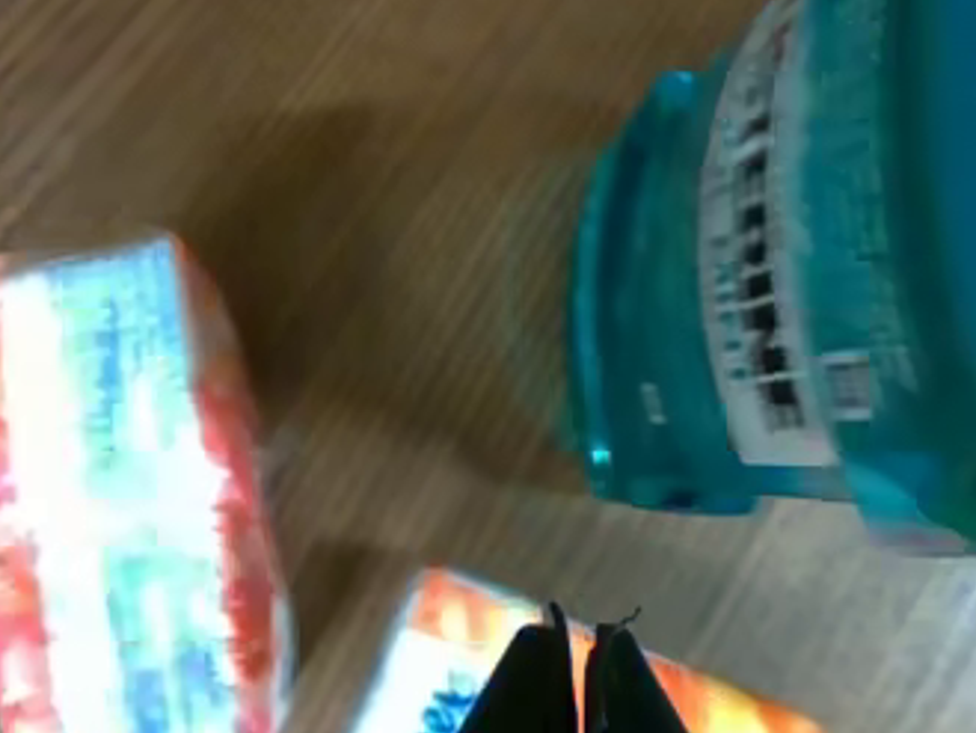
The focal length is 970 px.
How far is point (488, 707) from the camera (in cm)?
7.4
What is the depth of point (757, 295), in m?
0.105
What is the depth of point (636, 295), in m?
0.148
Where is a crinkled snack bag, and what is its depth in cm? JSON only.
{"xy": [132, 600], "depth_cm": 11.9}
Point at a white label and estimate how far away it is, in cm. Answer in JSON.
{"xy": [752, 161], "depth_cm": 10.6}
